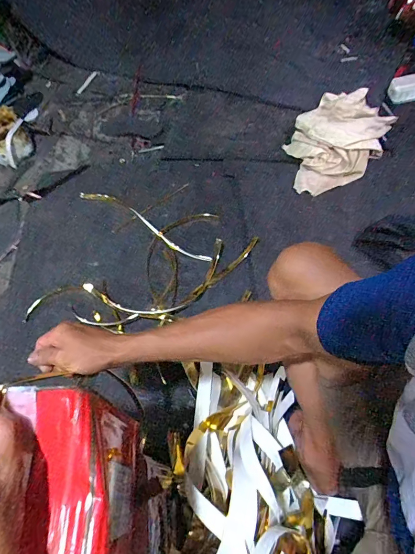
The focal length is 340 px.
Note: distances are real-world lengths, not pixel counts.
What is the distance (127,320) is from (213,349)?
435 millimetres

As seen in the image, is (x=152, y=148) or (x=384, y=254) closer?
(x=384, y=254)

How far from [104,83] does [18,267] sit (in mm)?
827

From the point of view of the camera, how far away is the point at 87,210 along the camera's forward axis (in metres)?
1.02

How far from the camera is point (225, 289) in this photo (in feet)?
2.82

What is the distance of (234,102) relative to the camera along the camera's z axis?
3.400 feet

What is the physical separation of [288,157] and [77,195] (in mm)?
646

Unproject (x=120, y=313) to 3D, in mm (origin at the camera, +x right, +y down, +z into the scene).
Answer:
(-213, 89, 824)

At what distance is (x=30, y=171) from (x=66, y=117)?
0.991ft

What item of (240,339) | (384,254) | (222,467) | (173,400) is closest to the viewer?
(240,339)

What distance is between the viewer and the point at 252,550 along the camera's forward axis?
0.49 metres

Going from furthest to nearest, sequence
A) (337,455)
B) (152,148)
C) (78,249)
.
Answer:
1. (152,148)
2. (78,249)
3. (337,455)

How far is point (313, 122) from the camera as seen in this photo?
0.94 metres

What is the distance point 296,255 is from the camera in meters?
0.50

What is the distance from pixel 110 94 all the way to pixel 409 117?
40.13 inches

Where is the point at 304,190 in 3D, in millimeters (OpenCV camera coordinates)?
(275, -244, 956)

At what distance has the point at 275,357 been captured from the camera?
1.422 ft

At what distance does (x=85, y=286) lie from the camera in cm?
85.8

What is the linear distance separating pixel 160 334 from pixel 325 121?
80.7cm

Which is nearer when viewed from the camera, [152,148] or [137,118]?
[152,148]

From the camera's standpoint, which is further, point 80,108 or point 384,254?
point 80,108

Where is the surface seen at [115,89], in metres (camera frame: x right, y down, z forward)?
(-0.350, -0.707, 1.278)

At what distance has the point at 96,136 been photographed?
3.908 feet
